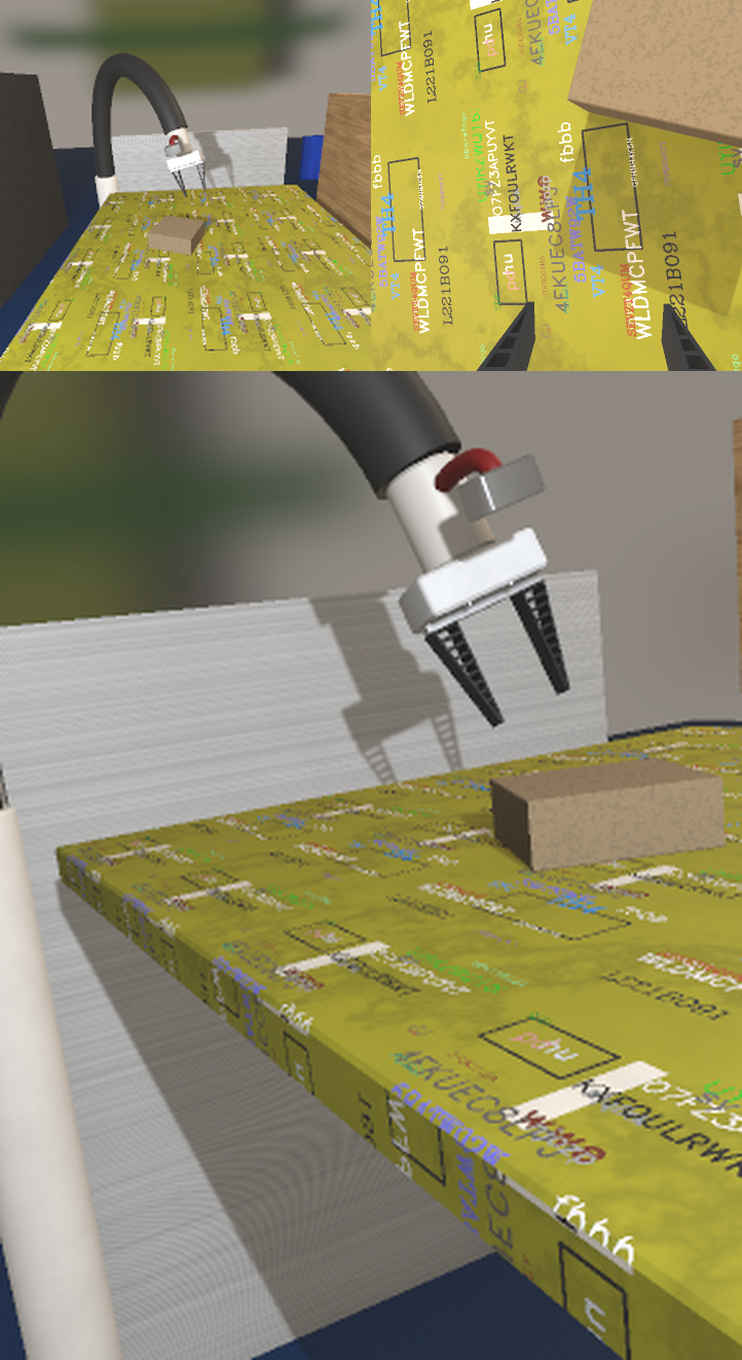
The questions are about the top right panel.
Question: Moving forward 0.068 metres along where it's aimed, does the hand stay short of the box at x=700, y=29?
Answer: Nope

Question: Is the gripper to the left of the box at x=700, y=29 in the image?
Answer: Yep

